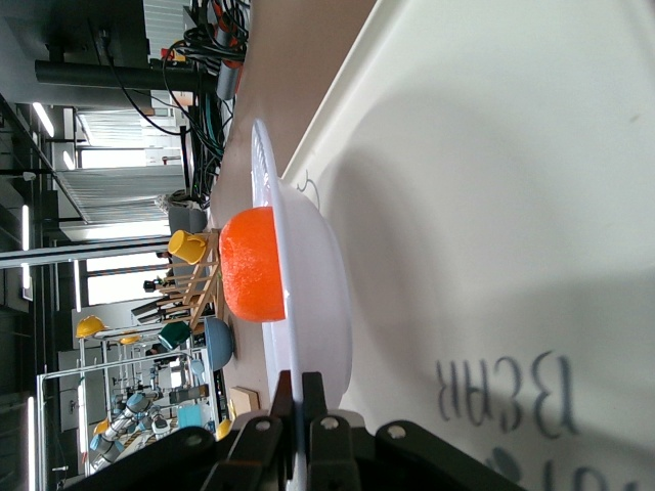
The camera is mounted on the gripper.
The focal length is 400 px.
How far from the camera would you say the point at (512, 252) is? Roughly is fine. Answer in a sentence.
Answer: Along the camera's viewing axis, the point at (512, 252) is 151 mm out.
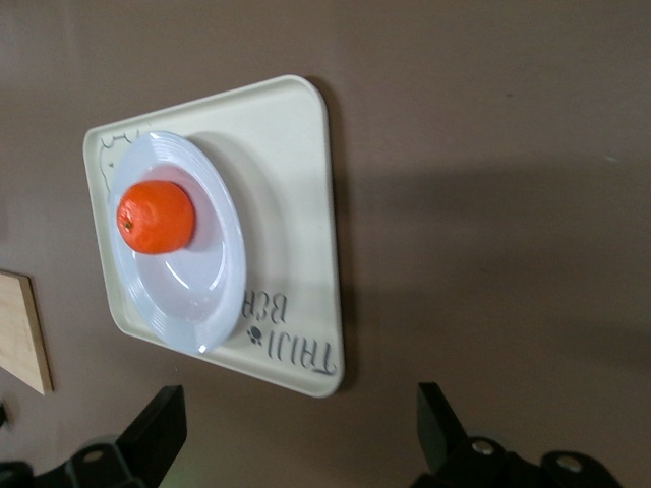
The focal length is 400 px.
How far from the camera would you say the point at (205, 413) is? Roughly is fine. Answer in a sentence.
Answer: Along the camera's viewing axis, the point at (205, 413) is 469 mm out.
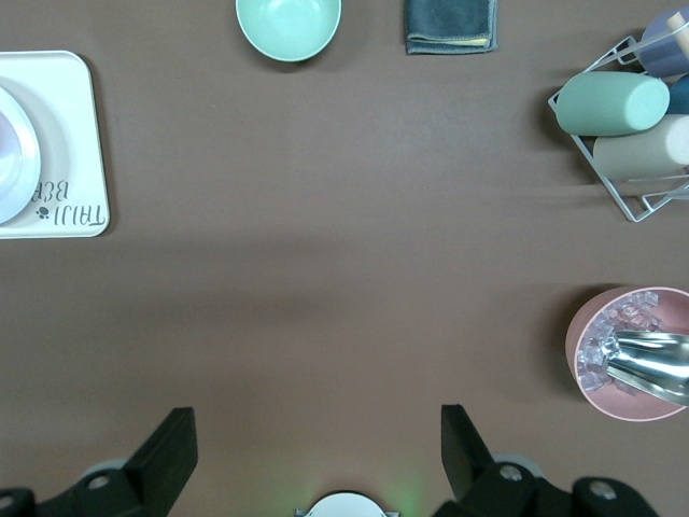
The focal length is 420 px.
How far from the camera would you say the point at (114, 215) is? Roughly is fine. Answer in a sentence.
Answer: Along the camera's viewing axis, the point at (114, 215) is 636 mm out.
